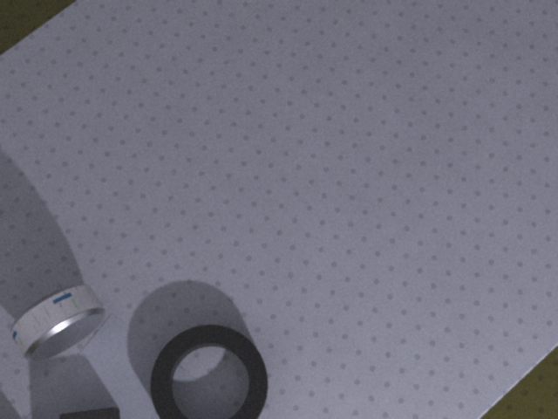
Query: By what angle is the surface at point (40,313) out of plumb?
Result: 84°
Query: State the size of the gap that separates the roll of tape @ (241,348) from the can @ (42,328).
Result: 6.4 cm
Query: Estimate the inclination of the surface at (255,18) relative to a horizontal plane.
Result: 0°
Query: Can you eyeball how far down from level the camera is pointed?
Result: 73°
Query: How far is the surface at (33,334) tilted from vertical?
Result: 62°
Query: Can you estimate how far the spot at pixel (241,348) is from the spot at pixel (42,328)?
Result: 18.6 cm
